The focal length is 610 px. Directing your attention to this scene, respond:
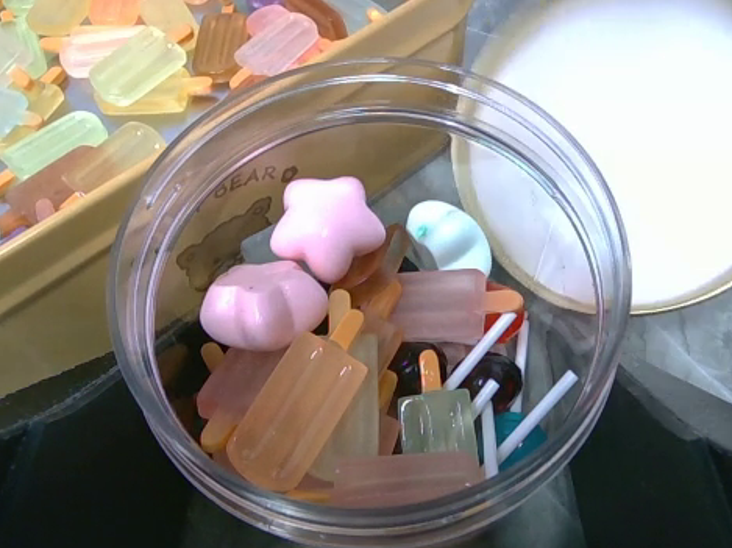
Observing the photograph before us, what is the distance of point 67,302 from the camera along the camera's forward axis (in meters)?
0.128

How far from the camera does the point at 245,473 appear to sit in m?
0.104

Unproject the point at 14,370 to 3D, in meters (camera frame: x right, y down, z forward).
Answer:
(-0.073, 0.020, 0.133)

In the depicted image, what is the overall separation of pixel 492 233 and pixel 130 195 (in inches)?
3.23

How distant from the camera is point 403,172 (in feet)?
0.567

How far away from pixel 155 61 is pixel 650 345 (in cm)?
16.6

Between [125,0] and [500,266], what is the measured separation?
0.156 m

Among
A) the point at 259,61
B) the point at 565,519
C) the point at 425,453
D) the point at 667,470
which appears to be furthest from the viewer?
the point at 259,61

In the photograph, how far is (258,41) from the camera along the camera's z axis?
19.4cm

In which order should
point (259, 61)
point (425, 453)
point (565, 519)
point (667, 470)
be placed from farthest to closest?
point (259, 61), point (565, 519), point (425, 453), point (667, 470)

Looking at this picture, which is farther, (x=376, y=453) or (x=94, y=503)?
(x=376, y=453)

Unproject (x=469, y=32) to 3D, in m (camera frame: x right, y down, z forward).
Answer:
(0.036, -0.085, 0.210)

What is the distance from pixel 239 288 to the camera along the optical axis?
11.7 centimetres

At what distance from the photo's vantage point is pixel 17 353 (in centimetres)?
13.0

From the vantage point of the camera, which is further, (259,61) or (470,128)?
(259,61)

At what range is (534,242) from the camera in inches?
5.68

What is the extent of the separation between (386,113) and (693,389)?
0.081 meters

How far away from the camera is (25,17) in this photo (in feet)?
0.669

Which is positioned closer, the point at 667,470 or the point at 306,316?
the point at 667,470

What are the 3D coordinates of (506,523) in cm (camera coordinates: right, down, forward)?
(3.1, 5.4, 13.2)

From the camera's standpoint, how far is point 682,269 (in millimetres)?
137

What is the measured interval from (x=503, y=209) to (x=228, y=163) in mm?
67

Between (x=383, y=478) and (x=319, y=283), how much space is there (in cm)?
4.2
